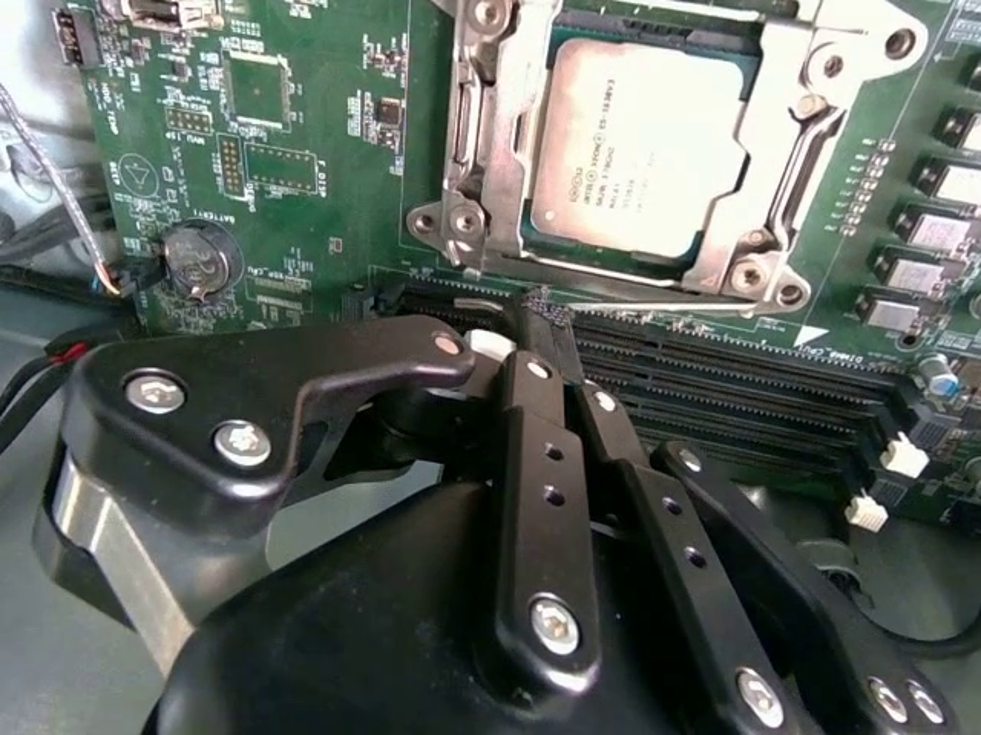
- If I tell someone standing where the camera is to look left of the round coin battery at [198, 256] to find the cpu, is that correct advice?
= no
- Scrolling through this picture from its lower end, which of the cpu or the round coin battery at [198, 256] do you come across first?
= the round coin battery
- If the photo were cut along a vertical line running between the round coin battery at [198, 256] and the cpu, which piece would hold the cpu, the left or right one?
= right
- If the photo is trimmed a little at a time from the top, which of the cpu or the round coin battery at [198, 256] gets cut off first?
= the cpu
